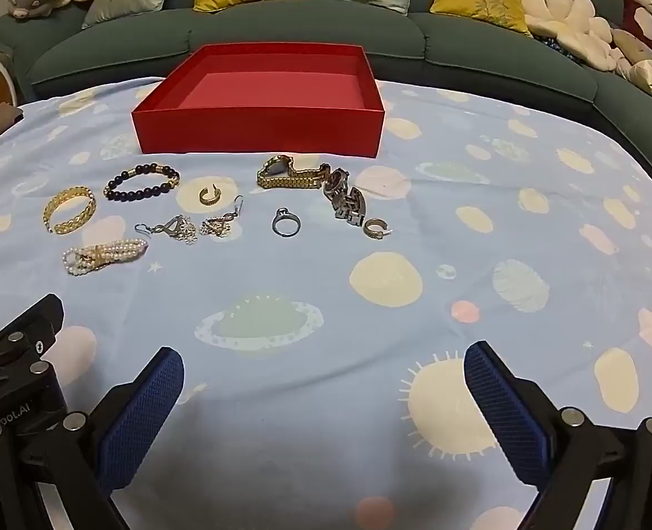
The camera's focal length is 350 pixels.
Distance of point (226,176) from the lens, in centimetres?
Its depth is about 28.3 cm.
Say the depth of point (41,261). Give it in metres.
Looks like 0.209 m.
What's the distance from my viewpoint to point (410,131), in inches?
It's 13.9 in away.
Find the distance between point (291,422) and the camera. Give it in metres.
About 0.160 m from the camera.
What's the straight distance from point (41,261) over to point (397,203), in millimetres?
About 299 mm.
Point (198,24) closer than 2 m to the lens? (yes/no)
yes
